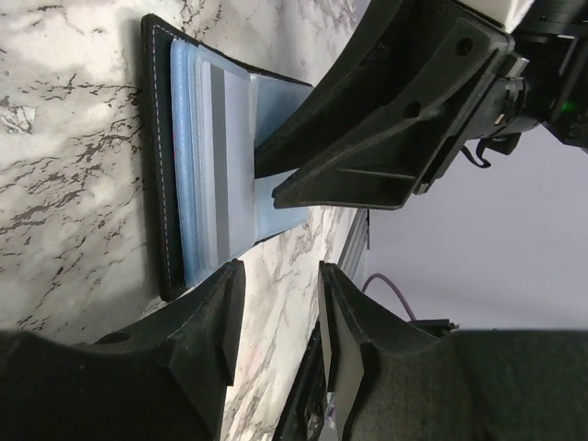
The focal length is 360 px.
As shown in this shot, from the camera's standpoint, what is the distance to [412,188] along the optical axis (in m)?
0.204

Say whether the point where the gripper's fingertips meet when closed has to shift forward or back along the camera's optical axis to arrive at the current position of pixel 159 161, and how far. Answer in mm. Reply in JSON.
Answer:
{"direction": "back", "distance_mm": 19}

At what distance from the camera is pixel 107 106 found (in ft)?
0.379

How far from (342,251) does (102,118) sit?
418 millimetres

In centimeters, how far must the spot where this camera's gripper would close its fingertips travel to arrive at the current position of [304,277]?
19.4

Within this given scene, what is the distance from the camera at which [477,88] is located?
6.31 inches

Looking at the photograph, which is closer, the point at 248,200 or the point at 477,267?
the point at 248,200

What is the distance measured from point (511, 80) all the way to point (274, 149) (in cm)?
13.2

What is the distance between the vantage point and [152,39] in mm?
121

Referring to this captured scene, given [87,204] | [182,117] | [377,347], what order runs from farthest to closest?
1. [182,117]
2. [87,204]
3. [377,347]

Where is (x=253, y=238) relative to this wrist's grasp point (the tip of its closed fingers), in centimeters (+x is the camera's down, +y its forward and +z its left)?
(-1.1, 5.6, 1.8)

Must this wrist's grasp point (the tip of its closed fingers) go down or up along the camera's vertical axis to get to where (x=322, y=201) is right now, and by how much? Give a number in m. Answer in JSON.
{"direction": "up", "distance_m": 0.032}

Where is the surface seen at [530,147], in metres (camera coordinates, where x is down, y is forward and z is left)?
(-0.115, 0.528, -0.346)

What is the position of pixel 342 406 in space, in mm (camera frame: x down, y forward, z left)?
(50, 98, -12)

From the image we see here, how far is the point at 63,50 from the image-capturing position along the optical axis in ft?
0.329

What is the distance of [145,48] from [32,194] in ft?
0.202

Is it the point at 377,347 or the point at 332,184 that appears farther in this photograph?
the point at 332,184

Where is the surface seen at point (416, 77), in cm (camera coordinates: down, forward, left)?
(-6.8, 16.4, -5.5)

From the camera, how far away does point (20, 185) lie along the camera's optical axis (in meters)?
0.092

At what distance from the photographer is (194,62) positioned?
136 millimetres

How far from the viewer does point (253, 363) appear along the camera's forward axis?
24.1 centimetres

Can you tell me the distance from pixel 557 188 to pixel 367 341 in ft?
2.002

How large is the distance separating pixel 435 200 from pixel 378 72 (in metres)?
0.465

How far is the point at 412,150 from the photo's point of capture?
193 millimetres

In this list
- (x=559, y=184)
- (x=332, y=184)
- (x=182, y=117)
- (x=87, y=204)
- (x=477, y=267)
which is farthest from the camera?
(x=477, y=267)

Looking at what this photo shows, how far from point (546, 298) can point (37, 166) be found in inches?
29.82

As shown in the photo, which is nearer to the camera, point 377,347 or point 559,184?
point 377,347
